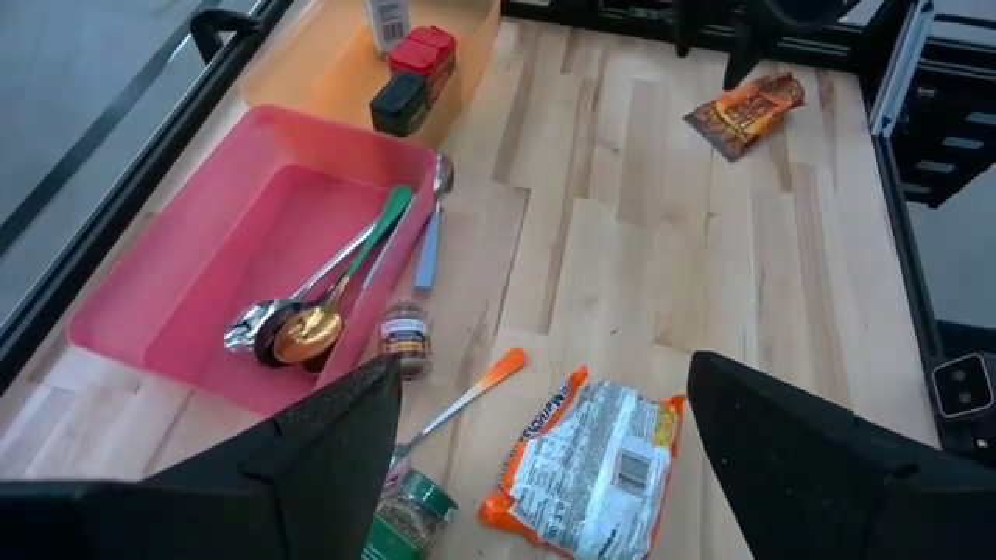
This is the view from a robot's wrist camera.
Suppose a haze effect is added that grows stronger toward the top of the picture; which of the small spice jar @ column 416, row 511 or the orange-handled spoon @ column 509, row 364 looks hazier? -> the orange-handled spoon
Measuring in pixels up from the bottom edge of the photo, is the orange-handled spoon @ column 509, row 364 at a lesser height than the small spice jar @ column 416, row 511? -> no
